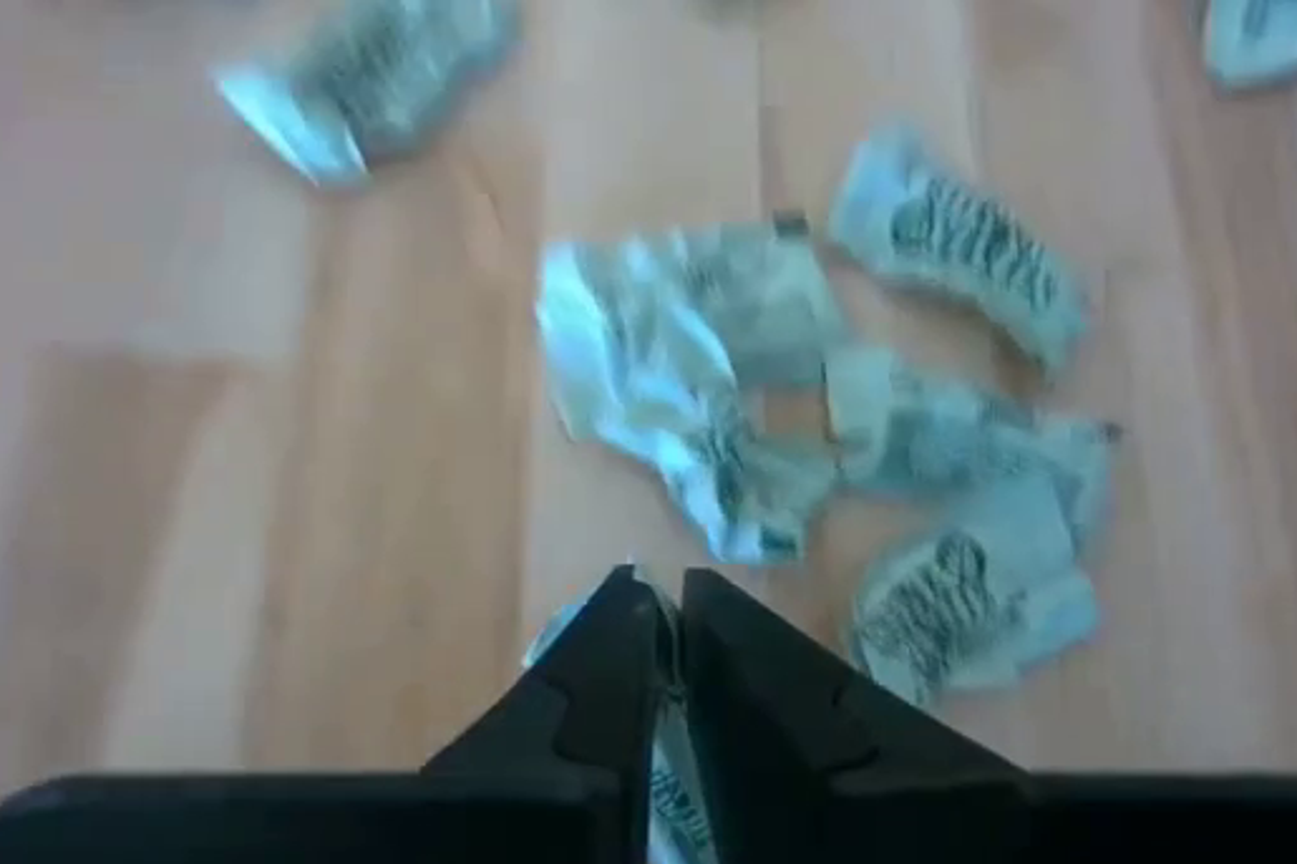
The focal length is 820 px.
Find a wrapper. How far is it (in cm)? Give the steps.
Position in the image: (930, 235)
Opposite edges: (848, 168), (1072, 348)
Apparent size = √((1072 − 848)² + (348 − 168)²) = 287 px
Real size ≈ 5.4 cm
Distance = focal length × real size / apparent size = 820 × 5.4 / 287 = 15.4 cm
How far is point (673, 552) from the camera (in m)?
0.143
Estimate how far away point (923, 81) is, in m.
0.172
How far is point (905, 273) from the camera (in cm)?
15.5
